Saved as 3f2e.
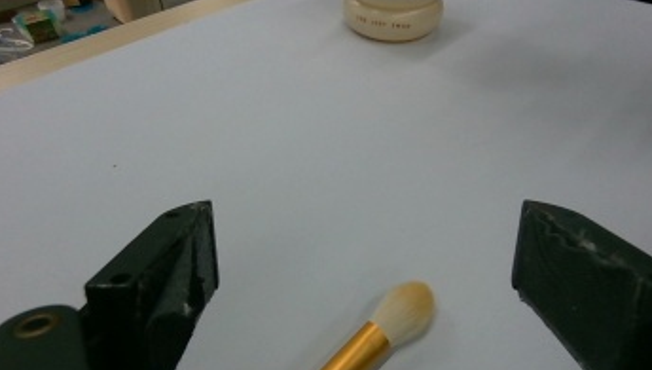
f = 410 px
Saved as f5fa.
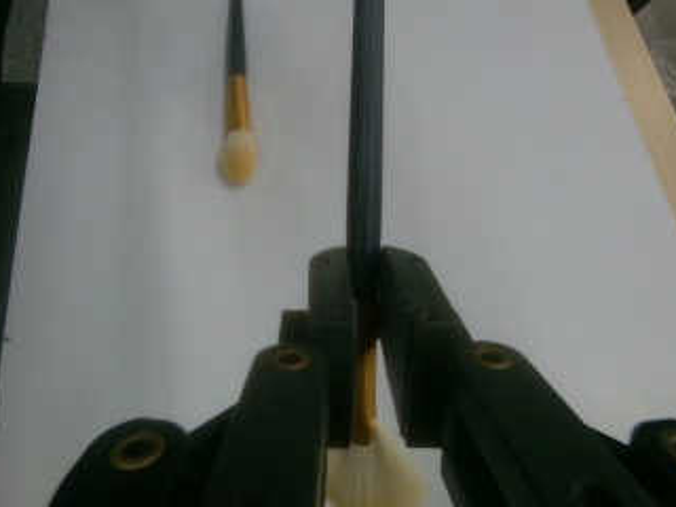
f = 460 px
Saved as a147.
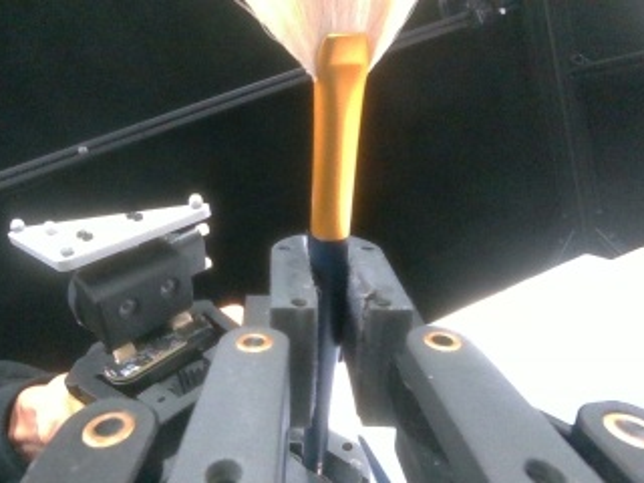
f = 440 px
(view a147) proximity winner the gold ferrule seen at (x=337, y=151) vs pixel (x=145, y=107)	gold ferrule seen at (x=337, y=151)
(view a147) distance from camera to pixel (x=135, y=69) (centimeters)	99
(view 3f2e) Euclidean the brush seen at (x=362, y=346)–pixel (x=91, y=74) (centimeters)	35
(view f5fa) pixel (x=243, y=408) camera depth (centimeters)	6
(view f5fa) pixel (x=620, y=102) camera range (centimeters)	47
